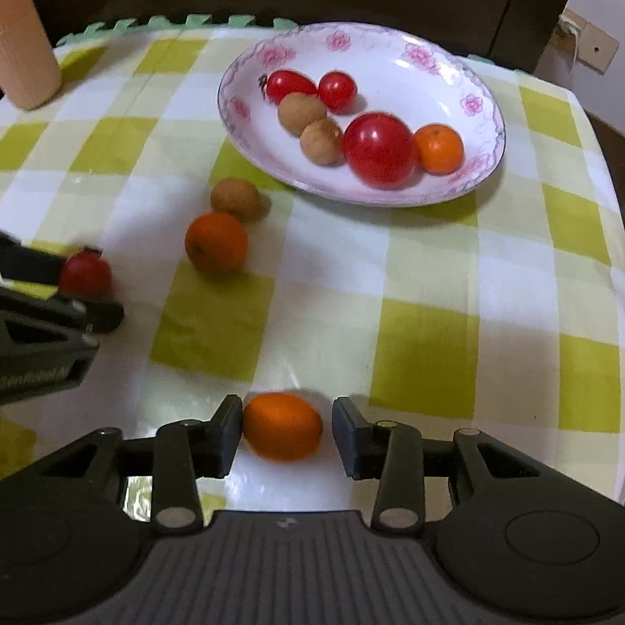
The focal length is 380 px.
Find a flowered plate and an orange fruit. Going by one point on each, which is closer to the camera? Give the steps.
Flowered plate: pixel (405, 75), depth ≈ 23.6 cm
Orange fruit: pixel (282, 426), depth ≈ 13.2 cm
Comparison: 13.2 < 23.6
Closer to the camera: orange fruit
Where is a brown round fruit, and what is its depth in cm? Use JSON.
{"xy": [298, 110], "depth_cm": 20.3}
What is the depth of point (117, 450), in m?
0.079
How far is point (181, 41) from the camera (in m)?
0.276
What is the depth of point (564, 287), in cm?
19.2
